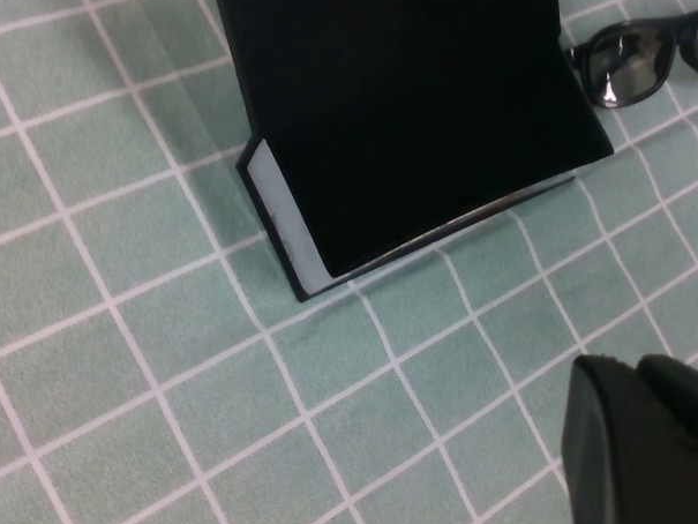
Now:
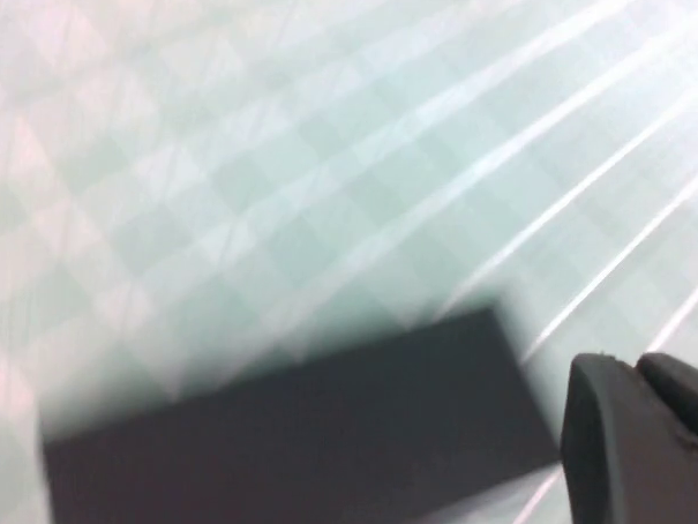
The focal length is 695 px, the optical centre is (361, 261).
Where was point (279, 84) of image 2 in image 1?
out of view
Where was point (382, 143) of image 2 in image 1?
out of view
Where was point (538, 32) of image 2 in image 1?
out of view
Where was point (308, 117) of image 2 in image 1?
out of view
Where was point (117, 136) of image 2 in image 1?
out of view
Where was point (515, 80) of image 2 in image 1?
out of view
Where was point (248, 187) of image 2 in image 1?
out of view
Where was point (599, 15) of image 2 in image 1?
out of view
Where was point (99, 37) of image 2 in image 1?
out of view
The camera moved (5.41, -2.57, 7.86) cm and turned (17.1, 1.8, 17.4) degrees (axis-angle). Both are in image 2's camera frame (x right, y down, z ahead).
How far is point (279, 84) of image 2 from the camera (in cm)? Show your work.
In image 1: out of view, so can't triangulate
Estimated depth ≈ 36.2 cm
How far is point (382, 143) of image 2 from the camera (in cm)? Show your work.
In image 1: out of view, so can't triangulate
Estimated depth ≈ 36.1 cm
